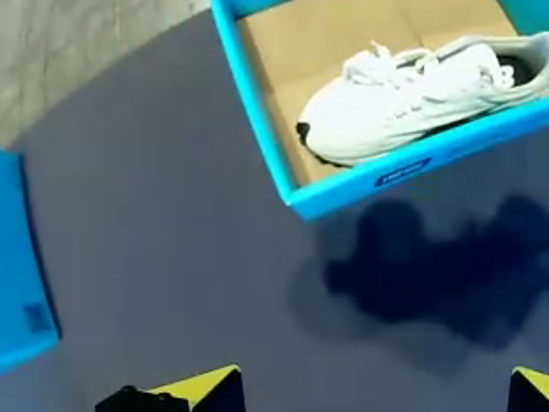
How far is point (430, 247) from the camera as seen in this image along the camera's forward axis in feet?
1.262

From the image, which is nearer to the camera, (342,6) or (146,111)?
(342,6)

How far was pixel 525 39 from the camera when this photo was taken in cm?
29.7

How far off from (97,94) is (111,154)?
10.6cm

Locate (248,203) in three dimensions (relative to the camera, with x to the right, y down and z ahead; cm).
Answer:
(-3.0, -0.3, 42.9)

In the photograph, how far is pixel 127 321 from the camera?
0.444 metres

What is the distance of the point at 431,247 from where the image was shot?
38.4cm

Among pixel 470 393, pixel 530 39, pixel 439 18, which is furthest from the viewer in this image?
pixel 439 18

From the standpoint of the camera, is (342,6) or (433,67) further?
(342,6)

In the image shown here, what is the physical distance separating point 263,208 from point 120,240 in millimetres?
198

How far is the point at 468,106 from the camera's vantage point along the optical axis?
30.6 centimetres

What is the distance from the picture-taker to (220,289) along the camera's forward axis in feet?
1.392

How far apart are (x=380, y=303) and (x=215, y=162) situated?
25.4 centimetres

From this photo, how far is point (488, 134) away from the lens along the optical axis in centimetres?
29.0

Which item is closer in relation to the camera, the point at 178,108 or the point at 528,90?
the point at 528,90

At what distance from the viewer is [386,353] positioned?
37.9 cm

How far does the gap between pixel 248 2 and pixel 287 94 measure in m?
0.142

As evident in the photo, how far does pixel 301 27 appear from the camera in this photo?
0.442 metres

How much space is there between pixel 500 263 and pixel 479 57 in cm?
23.7

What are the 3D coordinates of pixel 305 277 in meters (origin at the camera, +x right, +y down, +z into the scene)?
(0.033, 0.079, 0.407)

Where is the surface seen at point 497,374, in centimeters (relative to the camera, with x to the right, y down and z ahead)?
(25.6, 20.2, 34.9)

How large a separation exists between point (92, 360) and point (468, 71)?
580 mm

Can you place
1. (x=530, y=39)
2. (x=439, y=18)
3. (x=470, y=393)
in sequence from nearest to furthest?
(x=530, y=39), (x=470, y=393), (x=439, y=18)
